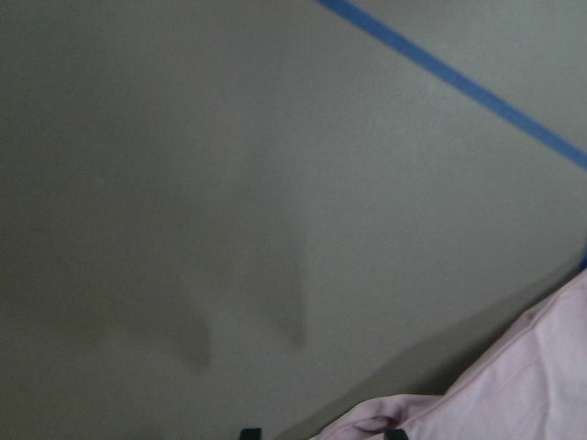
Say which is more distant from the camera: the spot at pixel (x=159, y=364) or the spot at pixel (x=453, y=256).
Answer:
the spot at pixel (x=453, y=256)
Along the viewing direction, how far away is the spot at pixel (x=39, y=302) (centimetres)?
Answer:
about 18.0 cm
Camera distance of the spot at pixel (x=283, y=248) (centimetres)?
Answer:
about 20.8 cm
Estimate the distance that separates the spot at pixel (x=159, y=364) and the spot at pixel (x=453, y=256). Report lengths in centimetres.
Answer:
about 15.9 cm
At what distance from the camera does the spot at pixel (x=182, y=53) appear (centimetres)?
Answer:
about 20.1 cm
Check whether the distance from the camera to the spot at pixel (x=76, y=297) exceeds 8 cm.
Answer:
yes
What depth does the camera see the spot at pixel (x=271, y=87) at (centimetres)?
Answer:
about 21.0 cm
